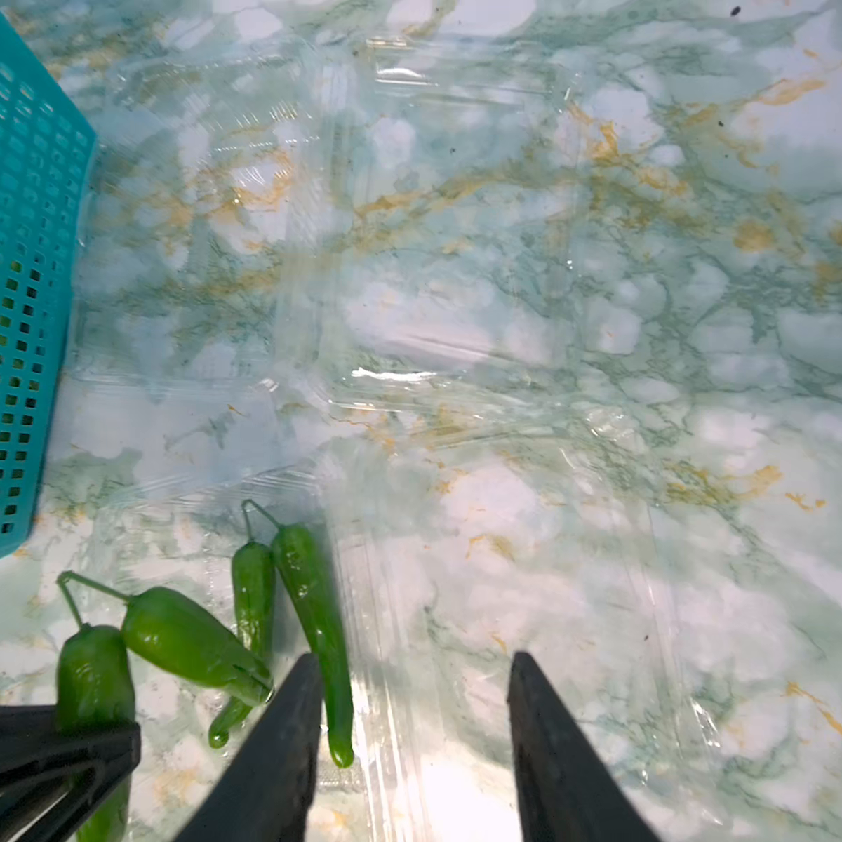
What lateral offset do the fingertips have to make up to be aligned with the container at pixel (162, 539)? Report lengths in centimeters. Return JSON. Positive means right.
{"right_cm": -13.9}
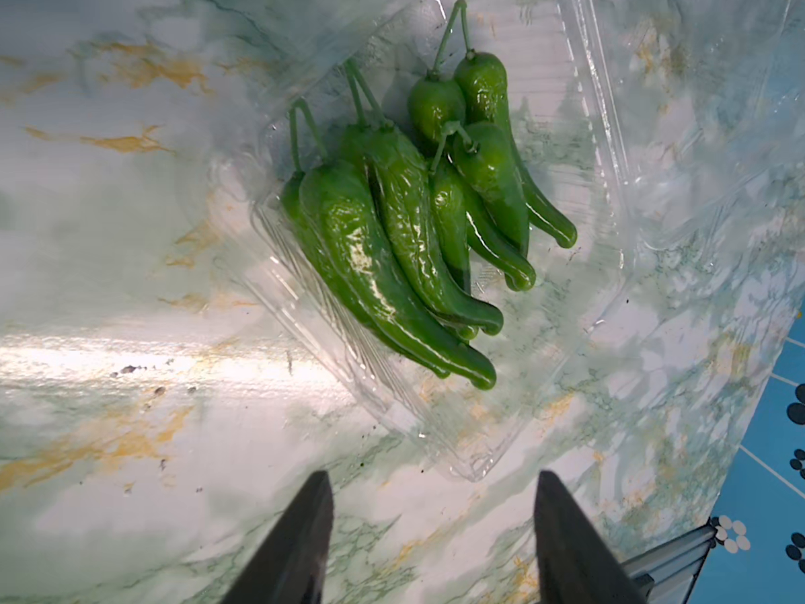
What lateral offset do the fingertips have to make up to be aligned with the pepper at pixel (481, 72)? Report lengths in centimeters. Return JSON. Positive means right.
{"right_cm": 2.4}
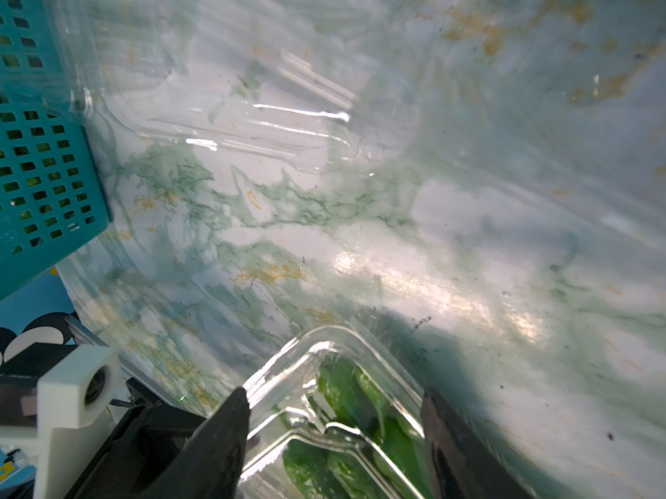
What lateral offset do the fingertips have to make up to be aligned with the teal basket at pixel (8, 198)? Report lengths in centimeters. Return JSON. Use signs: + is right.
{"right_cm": -23.2}
